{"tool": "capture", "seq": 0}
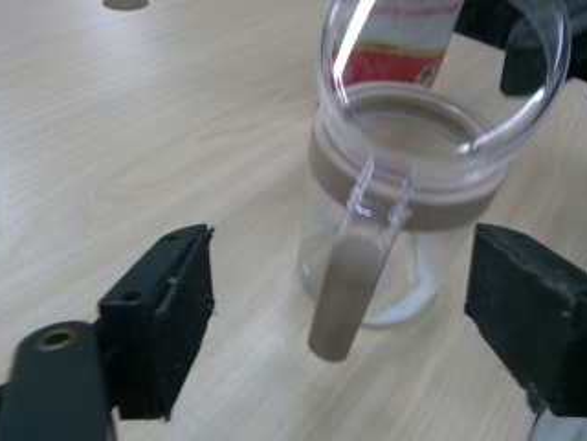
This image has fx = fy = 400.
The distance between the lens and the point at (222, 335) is 19.7 cm.
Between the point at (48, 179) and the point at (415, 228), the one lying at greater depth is the point at (48, 179).
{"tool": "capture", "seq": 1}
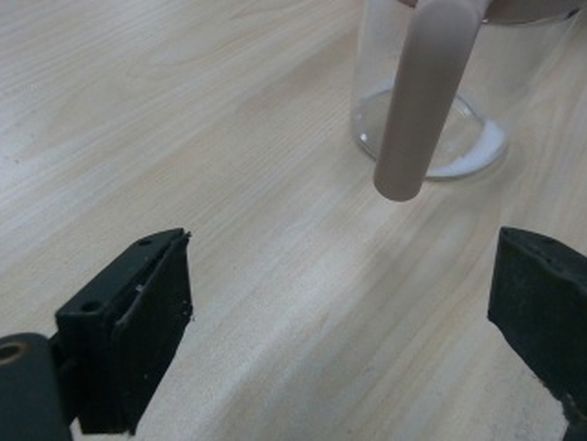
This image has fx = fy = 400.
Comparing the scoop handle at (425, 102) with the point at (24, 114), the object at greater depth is the point at (24, 114).
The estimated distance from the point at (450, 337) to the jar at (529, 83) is 10.5 cm.
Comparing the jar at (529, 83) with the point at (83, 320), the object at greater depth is the jar at (529, 83).
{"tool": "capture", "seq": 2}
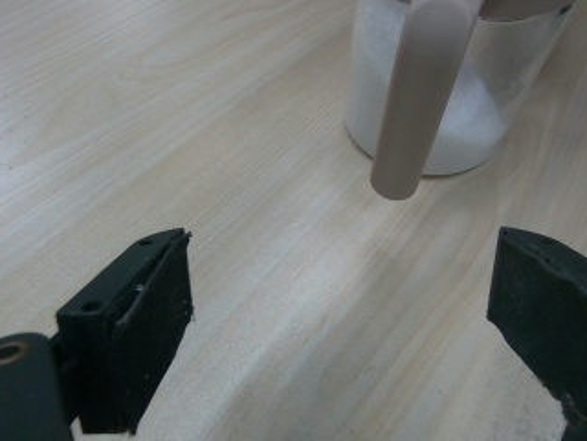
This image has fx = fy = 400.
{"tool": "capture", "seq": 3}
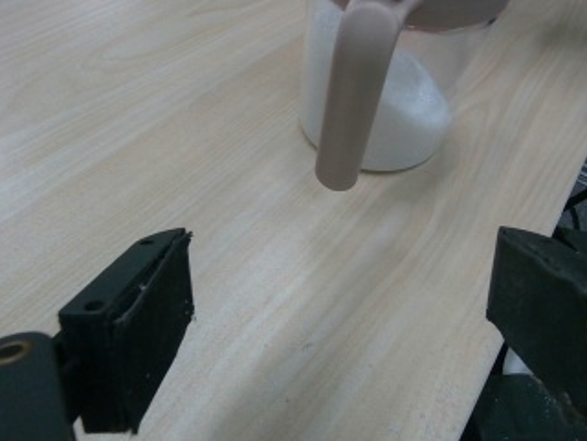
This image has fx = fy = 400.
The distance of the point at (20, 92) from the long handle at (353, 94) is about 19.2 cm.
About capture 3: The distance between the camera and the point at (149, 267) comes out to 8.0 cm.
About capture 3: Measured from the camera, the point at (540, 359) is 7.6 cm away.
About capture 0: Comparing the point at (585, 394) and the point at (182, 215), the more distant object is the point at (182, 215).
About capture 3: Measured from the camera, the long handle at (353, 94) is 13.1 cm away.
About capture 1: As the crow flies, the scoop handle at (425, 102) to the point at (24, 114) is 20.5 cm.
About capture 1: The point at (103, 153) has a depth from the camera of 19.7 cm.
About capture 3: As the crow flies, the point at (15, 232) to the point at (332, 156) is 13.6 cm.
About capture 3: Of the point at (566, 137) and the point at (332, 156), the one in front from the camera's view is the point at (332, 156).
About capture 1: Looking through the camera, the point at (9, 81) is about 23.1 cm away.
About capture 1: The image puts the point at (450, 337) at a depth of 14.2 cm.
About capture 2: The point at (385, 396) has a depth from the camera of 13.1 cm.
